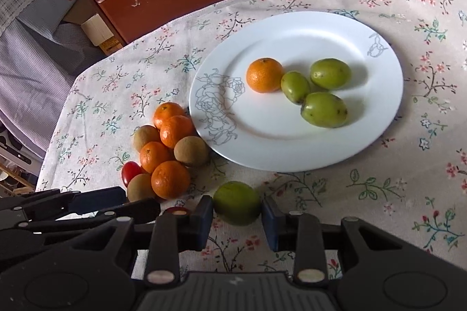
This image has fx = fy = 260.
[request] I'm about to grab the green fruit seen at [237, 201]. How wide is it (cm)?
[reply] 2.8 centimeters.
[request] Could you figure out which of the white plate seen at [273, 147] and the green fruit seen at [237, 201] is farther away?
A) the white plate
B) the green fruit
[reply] A)
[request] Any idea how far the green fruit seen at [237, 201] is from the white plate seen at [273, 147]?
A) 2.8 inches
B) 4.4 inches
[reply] A)
